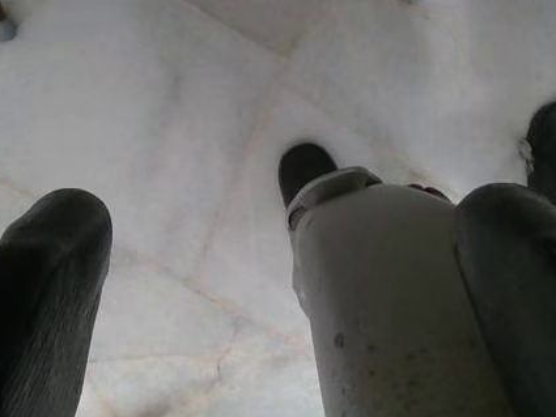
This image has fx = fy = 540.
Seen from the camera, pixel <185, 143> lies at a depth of 59 cm.
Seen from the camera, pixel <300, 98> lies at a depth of 58 cm.
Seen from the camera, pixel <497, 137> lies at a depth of 59 cm.
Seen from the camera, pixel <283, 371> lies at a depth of 63 cm.
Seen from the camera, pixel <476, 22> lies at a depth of 57 cm.
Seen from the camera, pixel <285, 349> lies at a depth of 62 cm.
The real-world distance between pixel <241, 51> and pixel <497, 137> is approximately 29 cm.
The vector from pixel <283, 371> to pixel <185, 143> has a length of 29 cm.
